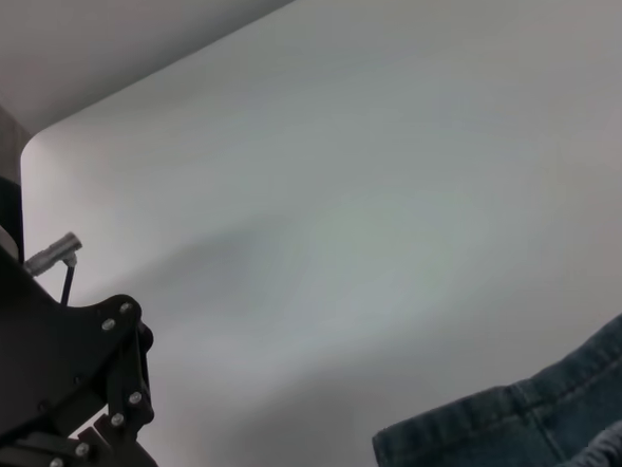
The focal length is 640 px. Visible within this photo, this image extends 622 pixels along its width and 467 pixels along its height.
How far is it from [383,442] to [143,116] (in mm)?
385

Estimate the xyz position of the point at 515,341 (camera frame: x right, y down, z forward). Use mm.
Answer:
(116, 61, 362)

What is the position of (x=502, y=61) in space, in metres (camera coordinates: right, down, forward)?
(0.145, -0.130, 0.484)

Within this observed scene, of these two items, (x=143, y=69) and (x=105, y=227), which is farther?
(x=143, y=69)

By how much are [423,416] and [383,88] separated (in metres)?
0.270

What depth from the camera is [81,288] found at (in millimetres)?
503

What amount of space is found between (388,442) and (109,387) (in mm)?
159

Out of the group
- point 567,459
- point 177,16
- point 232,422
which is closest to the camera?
point 567,459

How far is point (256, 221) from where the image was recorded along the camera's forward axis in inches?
18.92

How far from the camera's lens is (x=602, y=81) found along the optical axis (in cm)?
44.2

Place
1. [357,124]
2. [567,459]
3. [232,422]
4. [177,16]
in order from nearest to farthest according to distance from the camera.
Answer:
[567,459], [232,422], [357,124], [177,16]

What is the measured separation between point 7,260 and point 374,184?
25.2 centimetres

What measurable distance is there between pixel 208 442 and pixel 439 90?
30.2 centimetres

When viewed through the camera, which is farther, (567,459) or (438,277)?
(438,277)

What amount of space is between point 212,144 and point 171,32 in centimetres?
16.6

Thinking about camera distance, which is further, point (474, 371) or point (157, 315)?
point (157, 315)

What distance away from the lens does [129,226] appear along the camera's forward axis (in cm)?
52.3

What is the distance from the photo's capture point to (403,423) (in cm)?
35.4

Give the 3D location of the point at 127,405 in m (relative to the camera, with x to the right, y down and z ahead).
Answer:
(-0.073, 0.069, 0.260)

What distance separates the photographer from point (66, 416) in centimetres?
25.7

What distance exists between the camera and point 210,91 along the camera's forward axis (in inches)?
23.02

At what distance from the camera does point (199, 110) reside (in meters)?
0.575

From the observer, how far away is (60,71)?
629 millimetres
